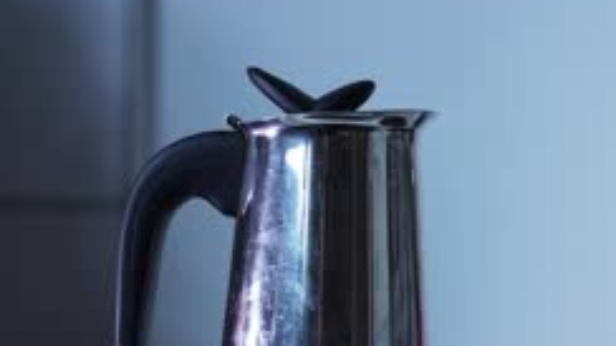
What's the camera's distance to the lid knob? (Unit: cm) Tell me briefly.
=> Looks like 106.6 centimetres.
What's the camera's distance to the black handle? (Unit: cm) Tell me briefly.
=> Looks like 106.4 centimetres.
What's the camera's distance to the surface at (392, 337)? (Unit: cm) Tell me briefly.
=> Looks like 105.6 centimetres.
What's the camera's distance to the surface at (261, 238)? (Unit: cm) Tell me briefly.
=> Looks like 105.5 centimetres.
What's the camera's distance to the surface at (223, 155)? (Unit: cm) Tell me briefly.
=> Looks like 106.7 centimetres.
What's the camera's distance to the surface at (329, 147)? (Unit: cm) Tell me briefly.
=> Looks like 104.8 centimetres.
